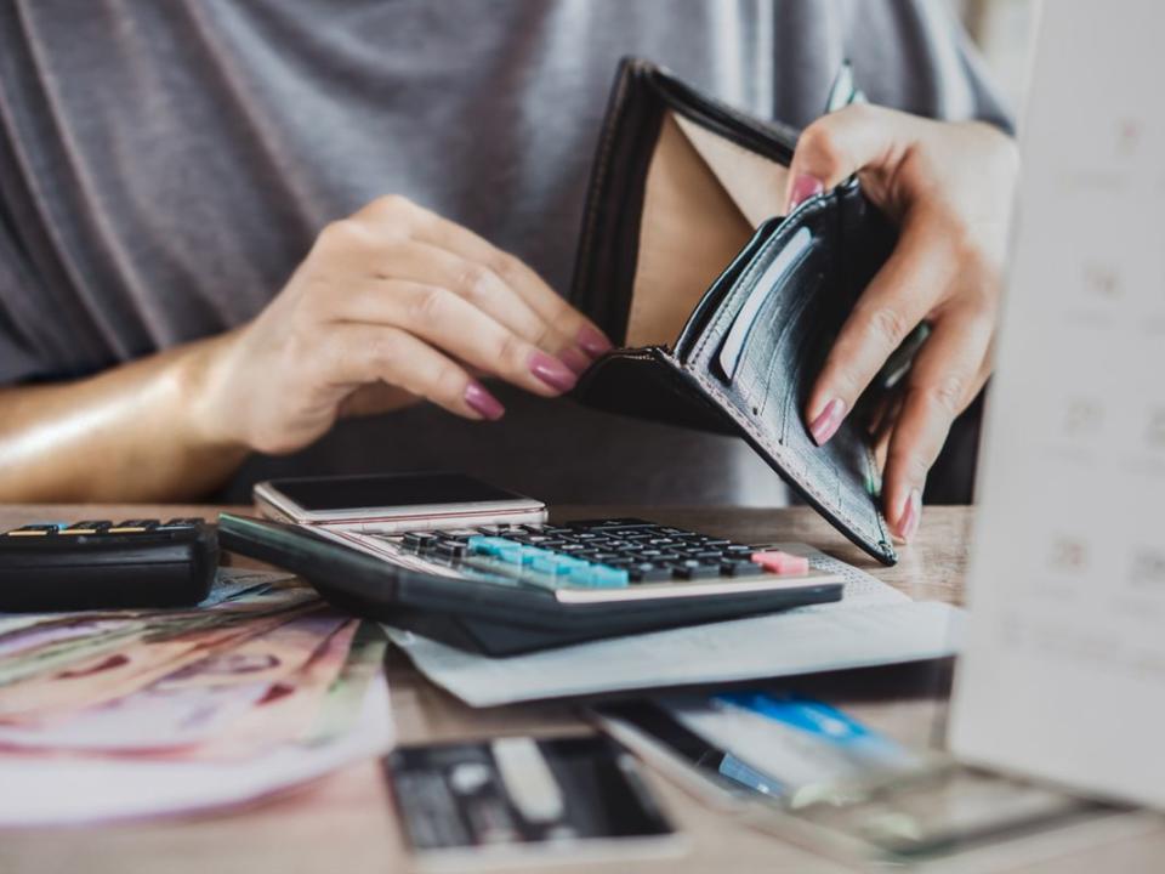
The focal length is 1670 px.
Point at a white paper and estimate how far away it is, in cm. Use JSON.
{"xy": [711, 646], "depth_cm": 44.0}
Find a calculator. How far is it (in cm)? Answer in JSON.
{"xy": [534, 577], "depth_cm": 44.8}
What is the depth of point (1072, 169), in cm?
35.2
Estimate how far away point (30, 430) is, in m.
0.785
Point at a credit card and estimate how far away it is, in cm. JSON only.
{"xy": [790, 743], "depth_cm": 39.2}
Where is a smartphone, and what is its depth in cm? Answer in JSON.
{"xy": [395, 501], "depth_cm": 58.0}
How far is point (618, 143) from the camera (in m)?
0.680
